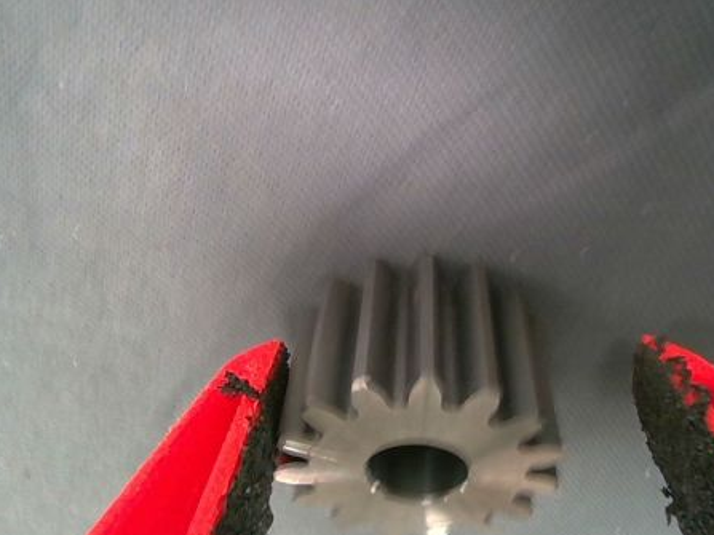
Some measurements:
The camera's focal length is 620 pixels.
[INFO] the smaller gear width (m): 0.037
